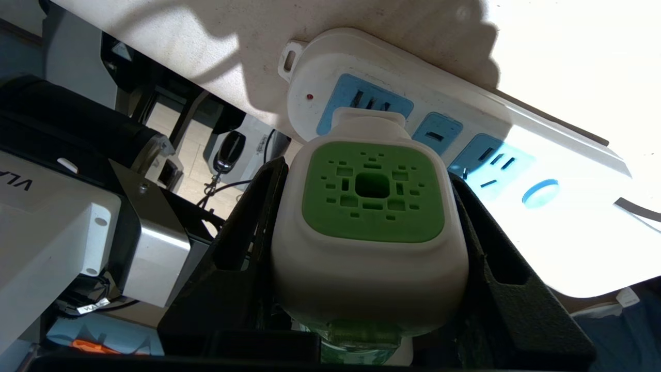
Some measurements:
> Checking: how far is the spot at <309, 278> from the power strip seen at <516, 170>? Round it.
About 14 centimetres.
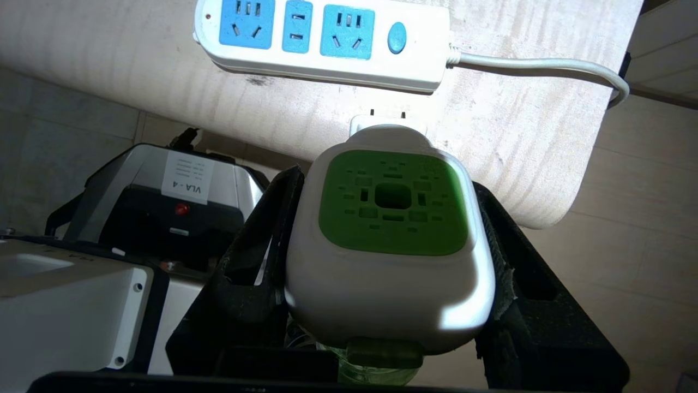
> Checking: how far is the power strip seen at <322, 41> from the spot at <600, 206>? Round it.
About 108 centimetres.
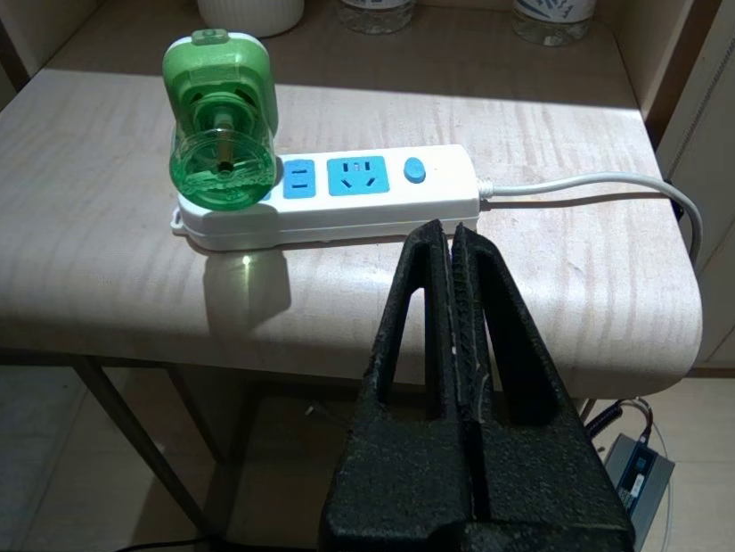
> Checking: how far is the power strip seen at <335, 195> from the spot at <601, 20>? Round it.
About 34 centimetres.
